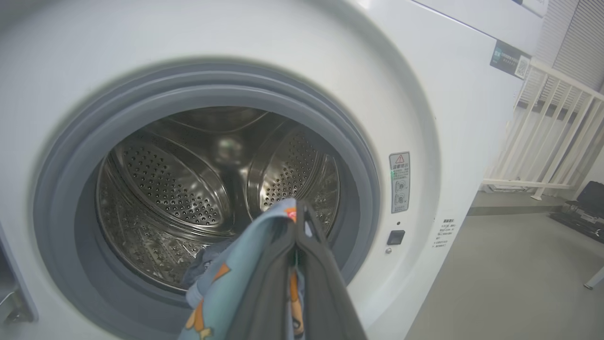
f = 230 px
> What's the camera depth reading for the steel drum near (165,189) in centimetres? Digits only.
56
> What's the camera depth reading for the spot at (487,33) in centimetres? Digits only.
21
> What's the camera depth reading for the spot at (102,290) in centimetres? Digits only.
22
> What's the camera depth reading for the spot at (435,245) in centimetres? Digits only.
32
> What's the camera depth reading for the spot at (436,219) in centimetres? Digits only.
29
